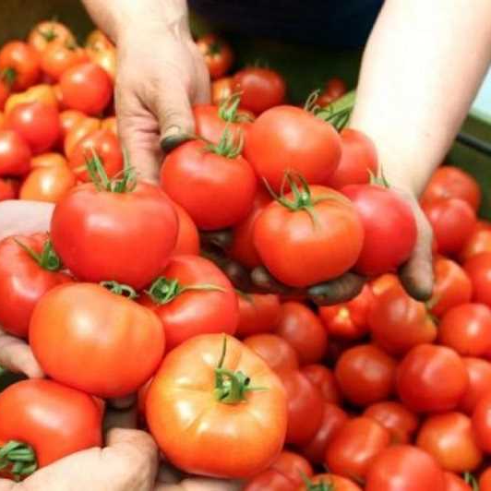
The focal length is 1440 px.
- distance from camera to the large tomato seen at (x=217, y=408) (centimetres): 78.3
- the tomato seen at (x=96, y=340) physical width (centimetres): 7.5
- the large tomato seen at (x=217, y=408) width, estimated (centimetres): 8.1
